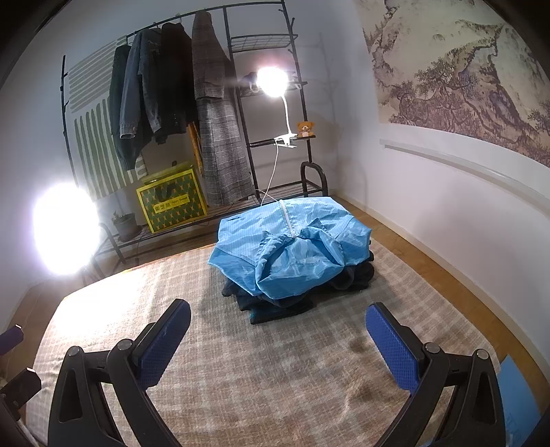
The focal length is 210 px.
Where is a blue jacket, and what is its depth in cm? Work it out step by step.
Location: (292, 248)
Edges: (219, 269), (362, 223)
Apparent size = √((362 - 219)² + (269 - 223)²) = 150 px
Actual size ≈ 31.6 cm
Distance from the camera = focal length · actual size / apparent size = 210 · 31.6 / 150 = 44.2 cm
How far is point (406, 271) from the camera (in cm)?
40.6
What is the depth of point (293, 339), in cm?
32.2
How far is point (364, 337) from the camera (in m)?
0.296
